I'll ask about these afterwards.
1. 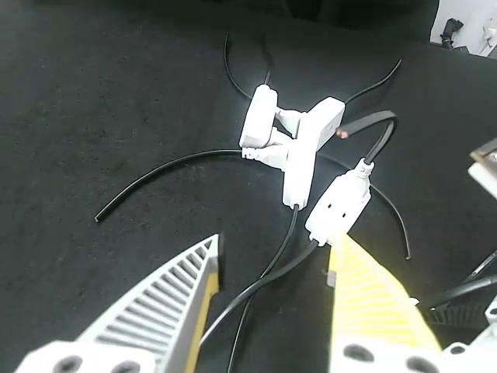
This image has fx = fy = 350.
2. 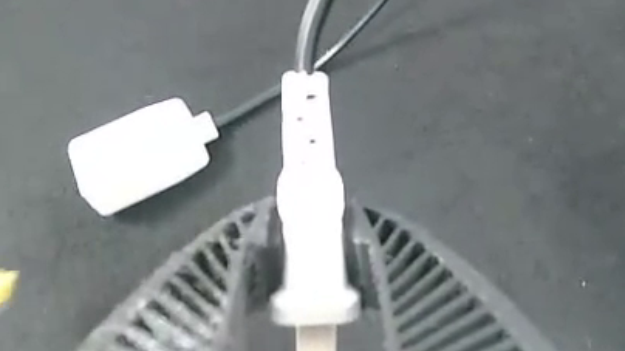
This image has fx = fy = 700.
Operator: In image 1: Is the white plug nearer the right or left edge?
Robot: right
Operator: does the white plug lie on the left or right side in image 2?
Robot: left
